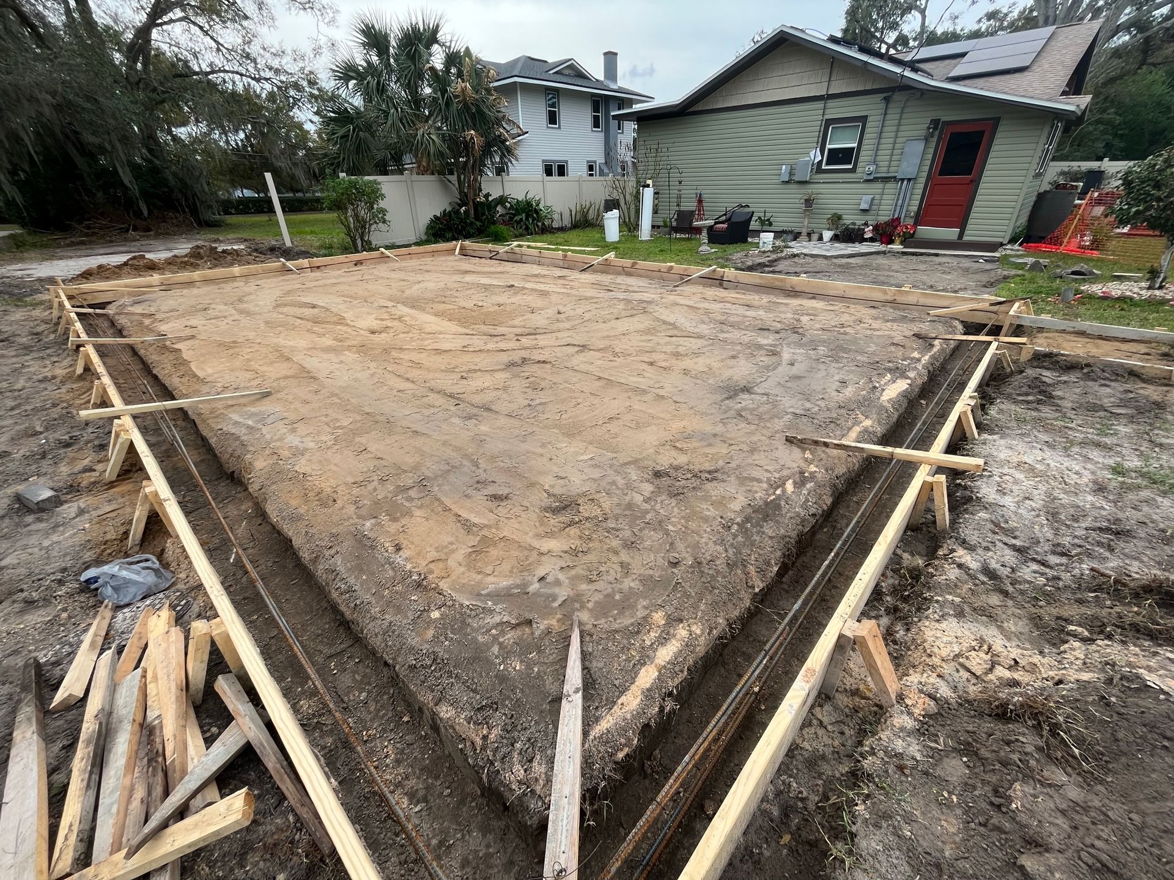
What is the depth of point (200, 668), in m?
1.854
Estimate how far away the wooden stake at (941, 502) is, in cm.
267.6
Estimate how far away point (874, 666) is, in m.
1.736
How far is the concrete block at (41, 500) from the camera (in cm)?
304.9
